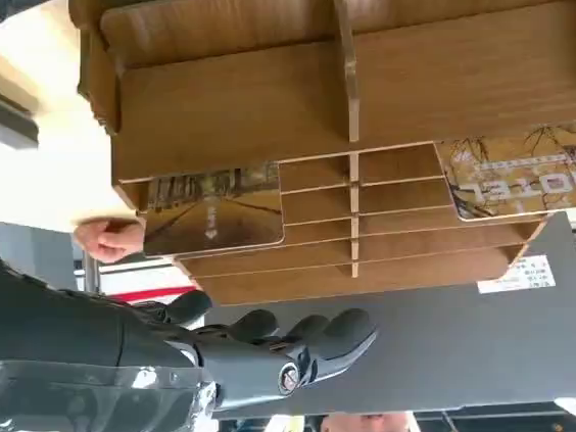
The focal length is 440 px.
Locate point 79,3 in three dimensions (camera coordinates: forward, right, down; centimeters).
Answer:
(15.6, -7.7, -7.8)

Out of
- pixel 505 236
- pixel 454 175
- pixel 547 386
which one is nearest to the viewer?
pixel 454 175

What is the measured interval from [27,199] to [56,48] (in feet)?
1.09

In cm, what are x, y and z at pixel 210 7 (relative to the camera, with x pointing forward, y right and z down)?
(16.2, -2.9, -7.8)

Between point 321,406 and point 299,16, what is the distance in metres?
0.32

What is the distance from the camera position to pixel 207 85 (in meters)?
0.18

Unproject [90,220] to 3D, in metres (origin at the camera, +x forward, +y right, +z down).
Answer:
(0.639, -0.295, 0.006)

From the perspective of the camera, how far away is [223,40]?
0.17 m

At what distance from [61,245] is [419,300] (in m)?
1.40

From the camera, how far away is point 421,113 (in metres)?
0.17

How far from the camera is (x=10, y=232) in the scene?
137.3 centimetres

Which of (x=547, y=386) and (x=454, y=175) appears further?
(x=547, y=386)

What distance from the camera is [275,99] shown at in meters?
0.17

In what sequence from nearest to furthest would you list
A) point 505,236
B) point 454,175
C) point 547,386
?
point 454,175 < point 505,236 < point 547,386

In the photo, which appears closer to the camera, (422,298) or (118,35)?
(118,35)

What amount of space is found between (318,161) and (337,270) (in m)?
0.10

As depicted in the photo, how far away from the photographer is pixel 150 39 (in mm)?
172

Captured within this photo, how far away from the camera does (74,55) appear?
22.2cm

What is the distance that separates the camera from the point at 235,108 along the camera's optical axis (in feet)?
0.57

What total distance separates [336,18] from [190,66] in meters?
0.06

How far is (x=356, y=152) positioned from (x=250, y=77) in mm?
53

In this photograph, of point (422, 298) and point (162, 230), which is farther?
point (422, 298)

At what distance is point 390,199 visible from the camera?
209mm
